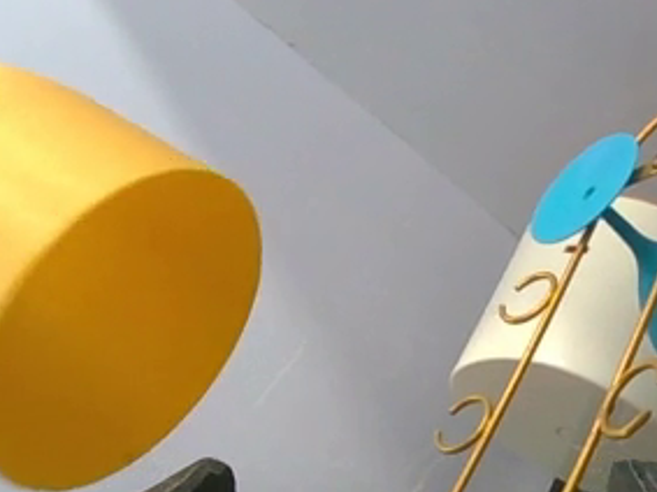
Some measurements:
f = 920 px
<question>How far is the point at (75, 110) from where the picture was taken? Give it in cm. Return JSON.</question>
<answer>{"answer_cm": 20.4}</answer>
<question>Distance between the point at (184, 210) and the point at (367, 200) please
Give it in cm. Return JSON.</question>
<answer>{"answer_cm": 84.6}</answer>
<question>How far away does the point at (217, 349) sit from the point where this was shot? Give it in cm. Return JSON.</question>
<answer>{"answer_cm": 22.5}</answer>
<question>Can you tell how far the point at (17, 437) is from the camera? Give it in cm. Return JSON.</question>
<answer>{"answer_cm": 18.7}</answer>
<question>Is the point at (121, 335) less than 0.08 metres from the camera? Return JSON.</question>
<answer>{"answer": false}</answer>
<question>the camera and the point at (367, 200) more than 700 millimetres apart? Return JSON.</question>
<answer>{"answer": true}</answer>
